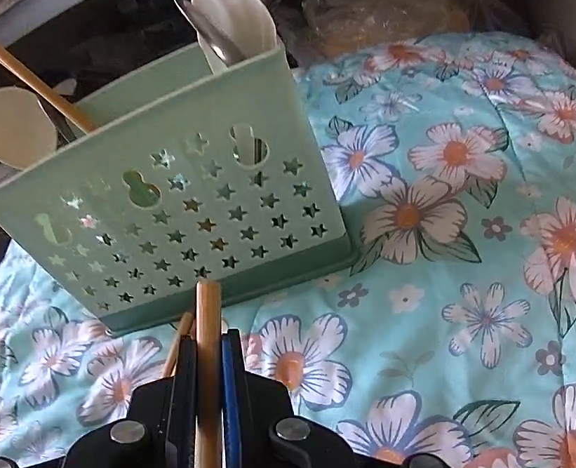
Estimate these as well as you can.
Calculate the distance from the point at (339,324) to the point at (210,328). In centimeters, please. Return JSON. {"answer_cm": 12.8}
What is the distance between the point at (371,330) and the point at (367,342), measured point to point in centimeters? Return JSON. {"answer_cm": 0.7}
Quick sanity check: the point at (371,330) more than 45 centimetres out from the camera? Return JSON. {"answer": false}
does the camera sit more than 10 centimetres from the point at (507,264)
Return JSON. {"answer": true}
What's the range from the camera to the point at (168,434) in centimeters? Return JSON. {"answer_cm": 7.9}
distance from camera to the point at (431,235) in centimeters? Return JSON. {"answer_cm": 25.0}
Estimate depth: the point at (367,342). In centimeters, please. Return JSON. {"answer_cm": 22.2}
